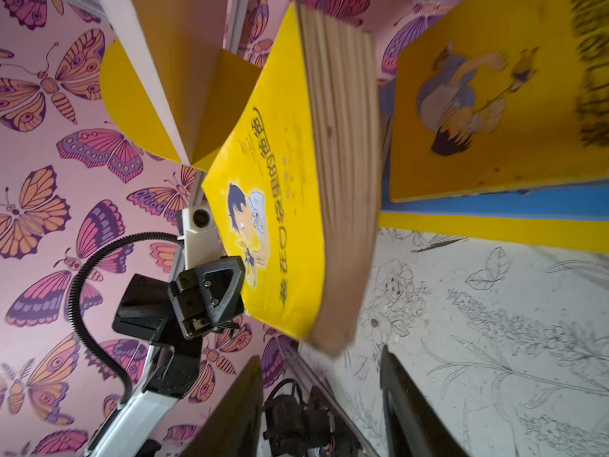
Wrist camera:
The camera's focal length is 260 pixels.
<question>how far past pixel (504, 178) is pixel (60, 32), depth-wise
(Unit: centimetres)</question>
<answer>~50.6 centimetres.</answer>
<question>how far past pixel (237, 140) is pixel (568, 247), depth-wise
(Unit: centimetres)</question>
<answer>~6.7 centimetres.</answer>
<question>how far past pixel (134, 415) is pixel (14, 87), depth-wise
(Unit: centimetres)</question>
<answer>~25.7 centimetres.</answer>
<question>Give the depth of pixel (187, 361) relative to the camera. (Unit: centimetres)</question>
<answer>~36.4 centimetres.</answer>
<question>From pixel (187, 361), how far is pixel (237, 140) in centimetres?</question>
<answer>~30.7 centimetres.</answer>
<question>What's the length of the vector from pixel (14, 87) to pixel (568, 247) in centimetres?</question>
<answer>~108.1 centimetres.</answer>
<question>Distance, pixel (60, 32) to pixel (134, 415) in centimetres?</question>
<answer>~83.7 centimetres.</answer>
